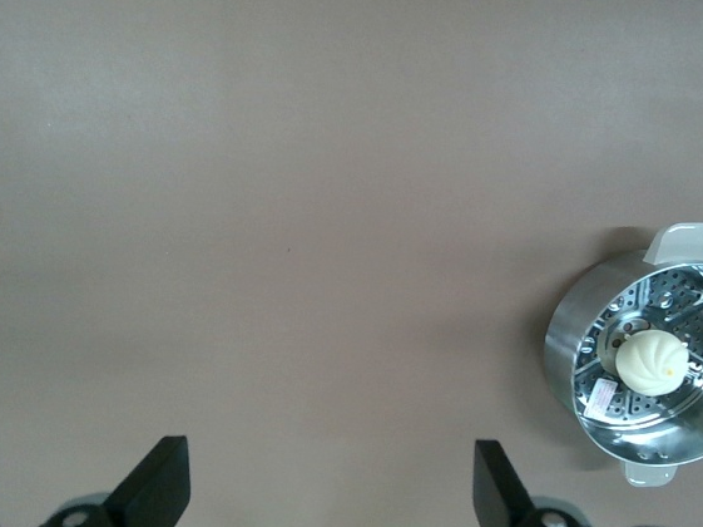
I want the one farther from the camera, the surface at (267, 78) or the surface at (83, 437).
Looks like the surface at (83, 437).
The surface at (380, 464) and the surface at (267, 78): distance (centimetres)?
Straight line: 47.7 centimetres.
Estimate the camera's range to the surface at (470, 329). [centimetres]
About 57.4 centimetres from the camera.
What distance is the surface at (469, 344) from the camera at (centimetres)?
The camera is 57.9 centimetres from the surface at (469, 344).
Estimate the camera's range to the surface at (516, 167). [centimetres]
53.3 centimetres or so.
